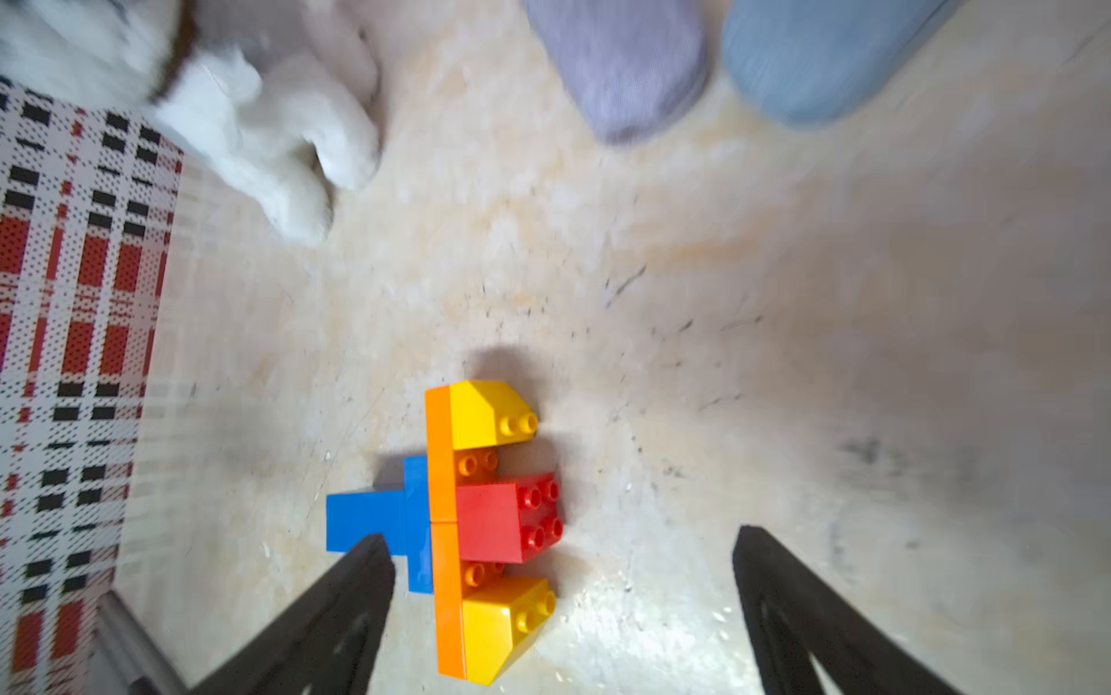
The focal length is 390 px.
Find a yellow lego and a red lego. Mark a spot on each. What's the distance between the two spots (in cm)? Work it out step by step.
Yellow lego: pixel (507, 611), depth ≈ 17.1 cm
Red lego: pixel (511, 525), depth ≈ 17.7 cm
Gap across the image ≈ 3.3 cm
Depth gap = 17.7 - 17.1 = 0.6 cm
Straight-line distance = √(gap across the image² + depth gap²) = √(3.3² + 0.6²) = 3.4 cm
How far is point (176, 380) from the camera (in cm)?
51.0
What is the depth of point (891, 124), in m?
0.15
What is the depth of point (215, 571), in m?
0.39
